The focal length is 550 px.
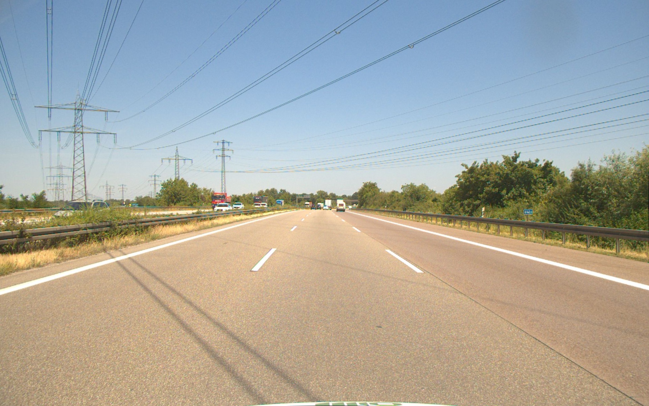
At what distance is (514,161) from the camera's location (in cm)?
4790

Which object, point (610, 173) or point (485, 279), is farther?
point (610, 173)

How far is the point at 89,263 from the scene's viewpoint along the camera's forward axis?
13.7 m

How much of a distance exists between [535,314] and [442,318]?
1.39 meters

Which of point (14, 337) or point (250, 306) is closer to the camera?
point (14, 337)

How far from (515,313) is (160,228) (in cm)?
2005

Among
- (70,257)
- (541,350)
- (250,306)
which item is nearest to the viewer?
(541,350)

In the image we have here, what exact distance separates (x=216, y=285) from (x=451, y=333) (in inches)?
200

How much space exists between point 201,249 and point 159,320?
36.3ft

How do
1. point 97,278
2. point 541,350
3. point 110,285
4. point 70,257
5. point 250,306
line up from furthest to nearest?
point 70,257
point 97,278
point 110,285
point 250,306
point 541,350

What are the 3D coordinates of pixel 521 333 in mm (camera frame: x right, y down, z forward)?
(2314, 1537, 6585)

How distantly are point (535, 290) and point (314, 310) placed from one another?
4.45 m

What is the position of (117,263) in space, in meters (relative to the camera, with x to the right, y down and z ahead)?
(-5.43, 1.54, 13.98)

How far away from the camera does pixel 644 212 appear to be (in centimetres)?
2281

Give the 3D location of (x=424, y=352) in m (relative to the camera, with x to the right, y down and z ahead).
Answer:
(1.00, 1.52, 5.74)

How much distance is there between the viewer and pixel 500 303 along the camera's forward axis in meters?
8.55

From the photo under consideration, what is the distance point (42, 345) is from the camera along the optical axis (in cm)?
587

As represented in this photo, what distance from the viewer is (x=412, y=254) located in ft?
55.6

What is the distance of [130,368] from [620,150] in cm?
2717

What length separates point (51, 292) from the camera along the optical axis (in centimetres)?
933

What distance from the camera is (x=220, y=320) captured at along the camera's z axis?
715 centimetres

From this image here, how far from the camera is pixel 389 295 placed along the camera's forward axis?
922cm

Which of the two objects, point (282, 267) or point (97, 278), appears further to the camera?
point (282, 267)
